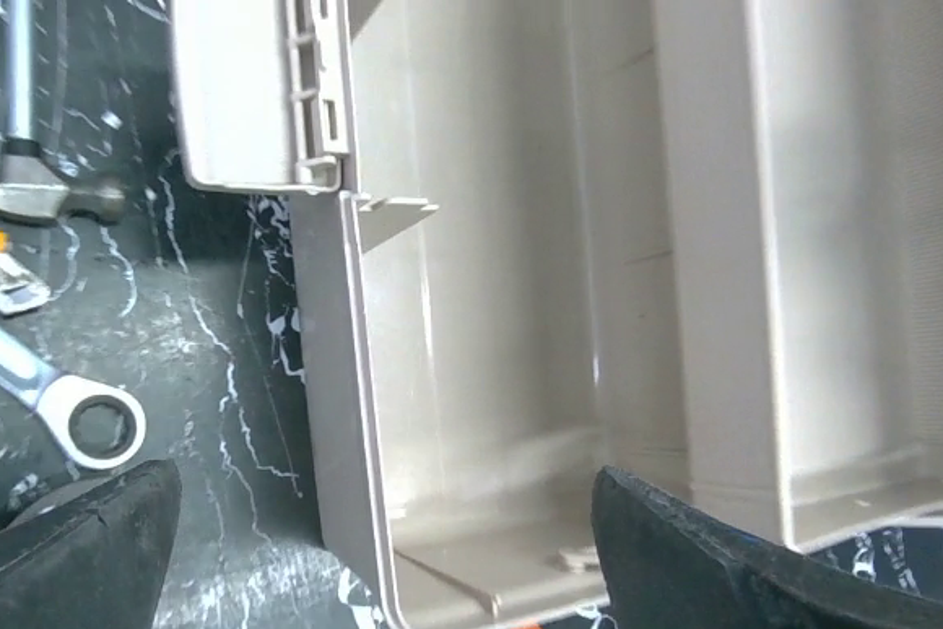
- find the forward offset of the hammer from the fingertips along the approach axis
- 16.6cm
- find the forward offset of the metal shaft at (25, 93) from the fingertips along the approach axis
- 20.8cm
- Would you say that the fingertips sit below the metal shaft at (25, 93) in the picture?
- yes
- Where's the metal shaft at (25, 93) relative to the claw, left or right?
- left
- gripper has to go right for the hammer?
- no
